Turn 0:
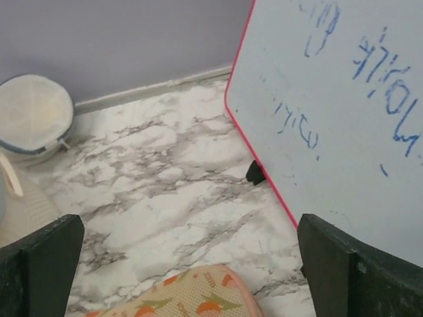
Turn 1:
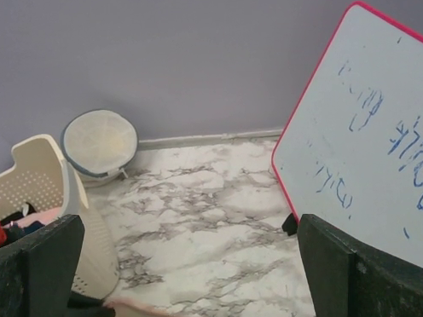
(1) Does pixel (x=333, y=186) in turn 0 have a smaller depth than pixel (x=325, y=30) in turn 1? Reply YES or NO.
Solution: YES
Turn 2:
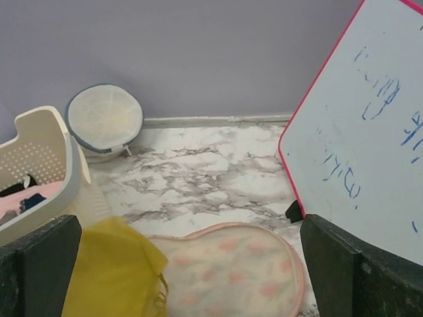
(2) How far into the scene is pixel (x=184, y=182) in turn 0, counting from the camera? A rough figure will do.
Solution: 58 cm
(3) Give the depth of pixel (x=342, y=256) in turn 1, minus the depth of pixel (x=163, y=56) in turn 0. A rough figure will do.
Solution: -59 cm
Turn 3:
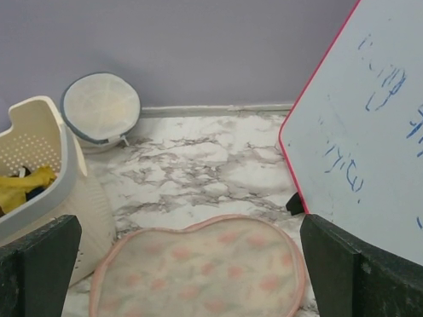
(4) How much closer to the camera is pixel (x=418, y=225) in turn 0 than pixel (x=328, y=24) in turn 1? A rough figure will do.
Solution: 33 cm
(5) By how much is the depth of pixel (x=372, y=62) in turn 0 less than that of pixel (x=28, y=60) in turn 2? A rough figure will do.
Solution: 51 cm
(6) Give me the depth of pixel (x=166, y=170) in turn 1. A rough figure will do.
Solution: 79 cm
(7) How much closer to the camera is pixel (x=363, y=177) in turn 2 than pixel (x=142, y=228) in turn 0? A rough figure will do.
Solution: 10 cm
